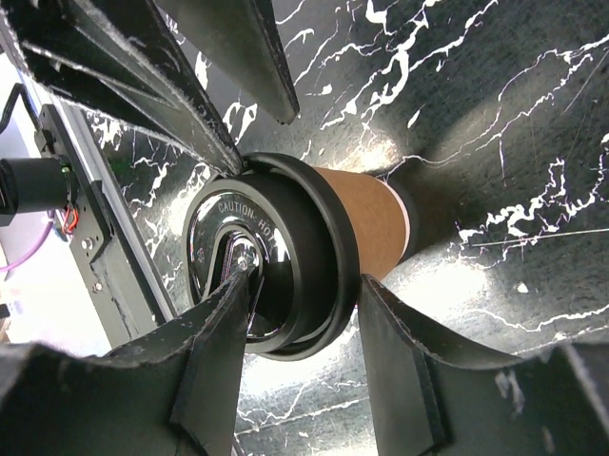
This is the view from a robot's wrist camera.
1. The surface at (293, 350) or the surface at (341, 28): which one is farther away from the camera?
The surface at (341, 28) is further.
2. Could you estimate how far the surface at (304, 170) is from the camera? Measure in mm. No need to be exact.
Approximately 135 mm.
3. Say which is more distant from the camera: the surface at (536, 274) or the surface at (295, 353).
The surface at (536, 274) is the more distant one.
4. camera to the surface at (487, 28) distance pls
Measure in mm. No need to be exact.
Maybe 172 mm.
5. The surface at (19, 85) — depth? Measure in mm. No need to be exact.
The depth is 498 mm.
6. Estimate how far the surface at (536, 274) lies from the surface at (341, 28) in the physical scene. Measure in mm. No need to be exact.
Just about 170 mm.
